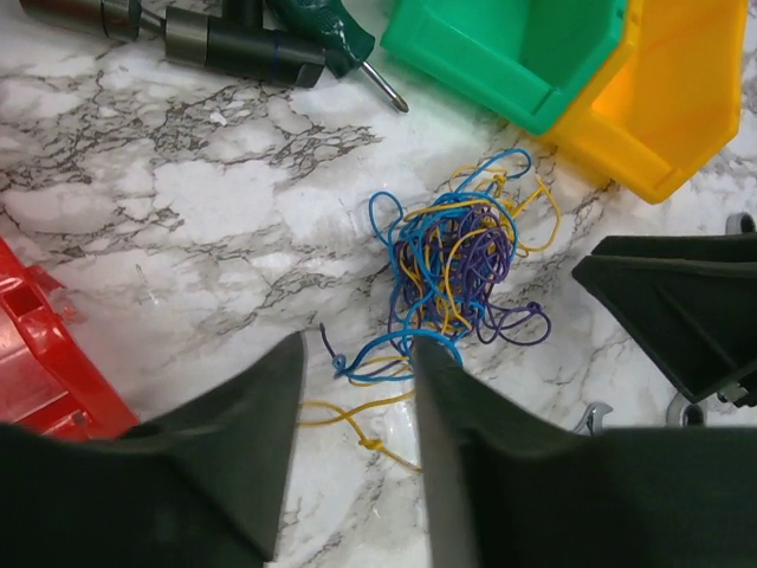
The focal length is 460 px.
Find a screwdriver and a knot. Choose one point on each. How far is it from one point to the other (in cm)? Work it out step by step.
Screwdriver: pixel (324, 23), depth ≈ 23.5 cm
Knot: pixel (374, 444), depth ≈ 25.6 cm
Offset across the image ≈ 22.3 cm
Depth offset = 25.6 - 23.5 = 2.1 cm
Straight-line distance = sqrt(offset across the image^2 + depth offset^2) = sqrt(22.3^2 + 2.1^2) = 22.4 cm
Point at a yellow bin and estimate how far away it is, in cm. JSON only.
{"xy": [658, 111], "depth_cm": 35.6}
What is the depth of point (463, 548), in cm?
7.0
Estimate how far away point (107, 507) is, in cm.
4.4
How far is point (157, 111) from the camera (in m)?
0.22
